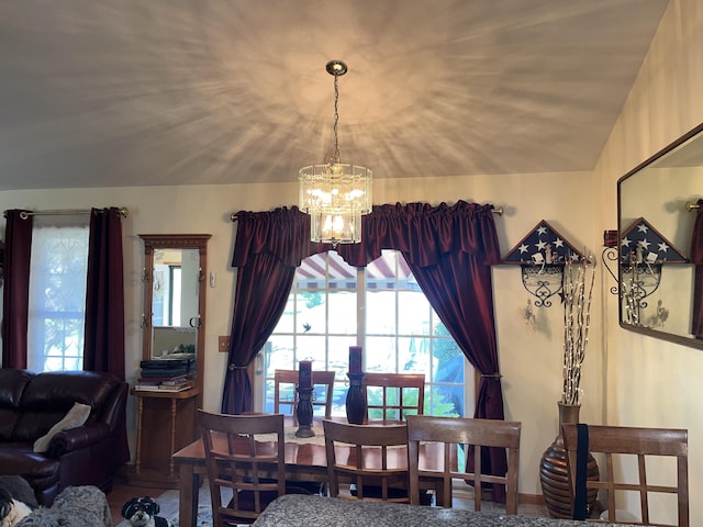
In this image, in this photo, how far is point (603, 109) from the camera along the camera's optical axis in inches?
112

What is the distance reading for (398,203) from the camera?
362 cm

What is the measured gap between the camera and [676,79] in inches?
85.1

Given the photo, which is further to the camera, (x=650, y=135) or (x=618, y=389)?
(x=618, y=389)

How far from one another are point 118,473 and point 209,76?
3.18 metres

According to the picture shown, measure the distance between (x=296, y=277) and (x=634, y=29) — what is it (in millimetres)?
2746

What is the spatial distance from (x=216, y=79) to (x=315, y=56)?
25.0 inches

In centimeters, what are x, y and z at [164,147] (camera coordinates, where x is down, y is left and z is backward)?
(-85, 138, -348)

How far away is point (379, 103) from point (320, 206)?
0.94 metres

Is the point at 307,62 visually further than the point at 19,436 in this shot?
No

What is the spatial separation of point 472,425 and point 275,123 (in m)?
2.31

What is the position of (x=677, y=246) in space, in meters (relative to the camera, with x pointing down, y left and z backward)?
(-0.07, -1.40, -2.04)

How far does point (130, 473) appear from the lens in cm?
380

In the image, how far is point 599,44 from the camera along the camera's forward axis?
7.86 ft

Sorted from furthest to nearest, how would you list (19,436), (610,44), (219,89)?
(19,436), (219,89), (610,44)

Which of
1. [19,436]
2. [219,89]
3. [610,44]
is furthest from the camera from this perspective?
[19,436]

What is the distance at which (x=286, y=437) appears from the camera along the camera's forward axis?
8.48 ft

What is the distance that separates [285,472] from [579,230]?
2.65 metres

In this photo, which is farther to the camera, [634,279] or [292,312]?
[292,312]

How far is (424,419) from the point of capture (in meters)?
1.69

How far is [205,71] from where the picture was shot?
2.69m

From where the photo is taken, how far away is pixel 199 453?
7.52 feet

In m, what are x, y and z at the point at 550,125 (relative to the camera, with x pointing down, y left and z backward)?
(-0.88, -1.27, -3.01)
